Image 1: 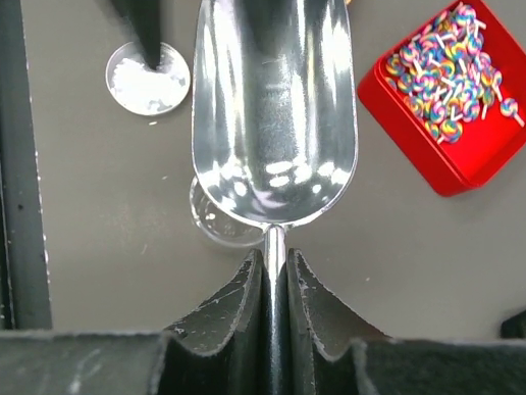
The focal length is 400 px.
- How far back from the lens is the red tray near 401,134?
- It's 470 mm away.
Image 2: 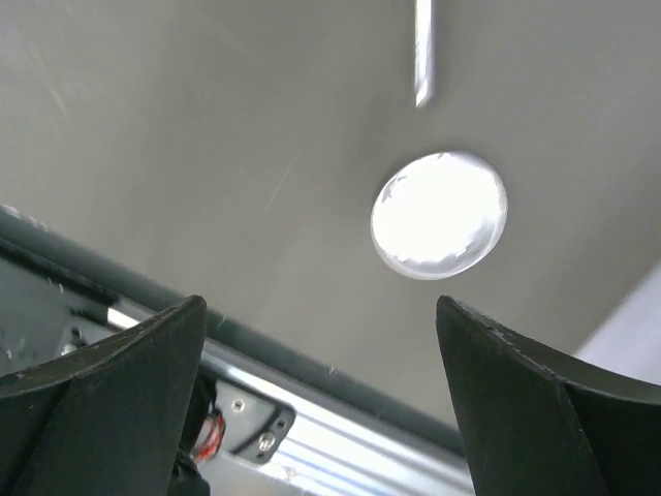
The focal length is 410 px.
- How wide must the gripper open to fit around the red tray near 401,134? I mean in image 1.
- Looks like 197 mm.
